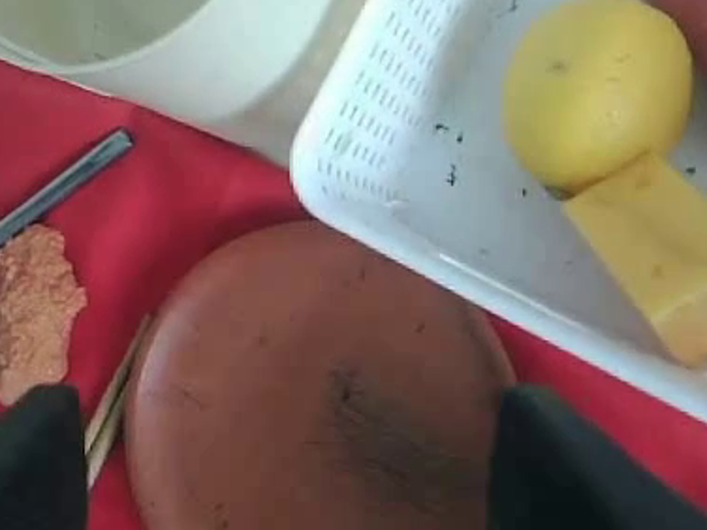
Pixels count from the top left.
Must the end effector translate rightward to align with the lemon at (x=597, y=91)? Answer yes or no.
yes
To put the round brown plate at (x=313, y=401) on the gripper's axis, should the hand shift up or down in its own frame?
down
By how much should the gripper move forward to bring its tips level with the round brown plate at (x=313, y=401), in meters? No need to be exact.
0.19
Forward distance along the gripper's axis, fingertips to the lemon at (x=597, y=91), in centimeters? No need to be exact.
17
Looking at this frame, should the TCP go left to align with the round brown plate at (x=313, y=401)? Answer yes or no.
no
